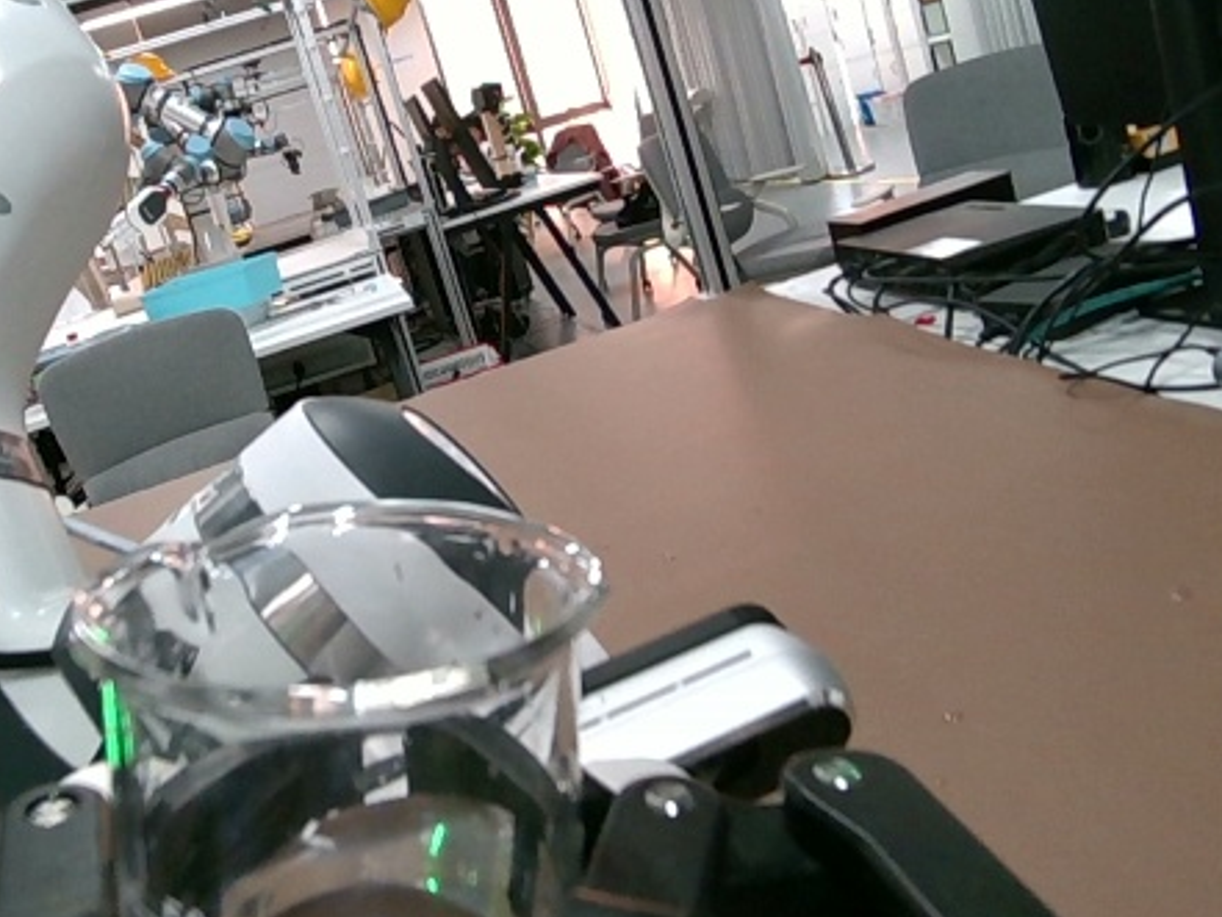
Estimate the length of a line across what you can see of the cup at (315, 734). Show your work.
True size ≈ 4.7 cm
Endpoints: (106, 734), (574, 734)
Size in the image = 574 − 106 = 468 px
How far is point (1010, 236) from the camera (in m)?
1.088
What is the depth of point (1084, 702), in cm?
46.6
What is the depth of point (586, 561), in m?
0.126
